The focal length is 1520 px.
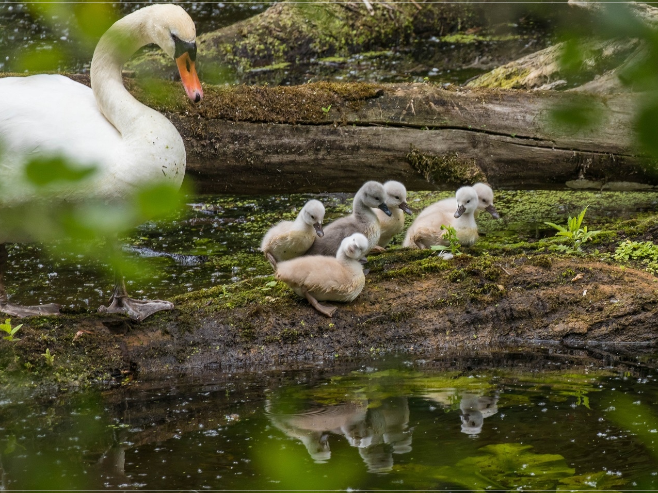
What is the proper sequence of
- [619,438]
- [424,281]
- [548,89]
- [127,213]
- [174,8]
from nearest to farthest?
1. [127,213]
2. [619,438]
3. [174,8]
4. [424,281]
5. [548,89]

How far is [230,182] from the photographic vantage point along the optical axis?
13.7 m

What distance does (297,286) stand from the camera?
912 centimetres

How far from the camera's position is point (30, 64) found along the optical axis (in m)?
2.11

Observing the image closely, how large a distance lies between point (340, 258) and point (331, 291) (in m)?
0.47

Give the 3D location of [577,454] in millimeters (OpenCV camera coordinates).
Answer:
(1077, 899, 6565)

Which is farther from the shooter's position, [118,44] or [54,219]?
[118,44]

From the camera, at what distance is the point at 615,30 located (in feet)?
6.16

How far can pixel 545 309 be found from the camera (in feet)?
31.4

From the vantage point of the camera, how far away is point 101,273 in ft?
43.6

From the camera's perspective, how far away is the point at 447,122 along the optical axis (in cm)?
1360

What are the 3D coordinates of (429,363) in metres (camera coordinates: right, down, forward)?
(0.59, 0.69, 8.97)

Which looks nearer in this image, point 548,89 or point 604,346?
point 604,346

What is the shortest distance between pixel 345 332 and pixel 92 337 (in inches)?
61.4

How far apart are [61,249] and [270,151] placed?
11.3 m

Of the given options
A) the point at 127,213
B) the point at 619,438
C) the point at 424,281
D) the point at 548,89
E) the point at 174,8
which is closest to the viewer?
the point at 127,213

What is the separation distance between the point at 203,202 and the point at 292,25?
888 centimetres

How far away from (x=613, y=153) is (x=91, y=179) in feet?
39.3

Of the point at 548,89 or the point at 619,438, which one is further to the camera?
the point at 548,89

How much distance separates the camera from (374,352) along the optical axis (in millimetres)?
9160

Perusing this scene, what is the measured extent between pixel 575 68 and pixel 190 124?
11227mm

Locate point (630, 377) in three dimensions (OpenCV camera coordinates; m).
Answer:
(1.64, 0.72, 8.25)

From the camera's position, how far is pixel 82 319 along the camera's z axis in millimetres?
8897
